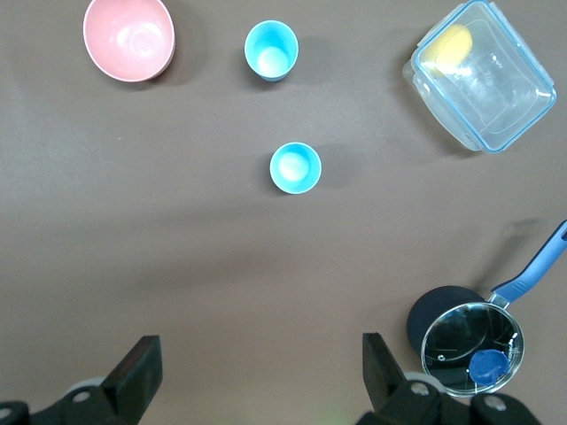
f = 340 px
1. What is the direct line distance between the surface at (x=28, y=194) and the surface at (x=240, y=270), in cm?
40.0
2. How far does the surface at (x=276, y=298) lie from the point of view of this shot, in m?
0.636
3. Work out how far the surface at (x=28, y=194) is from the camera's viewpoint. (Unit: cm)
60.3
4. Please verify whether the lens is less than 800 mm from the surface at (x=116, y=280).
yes
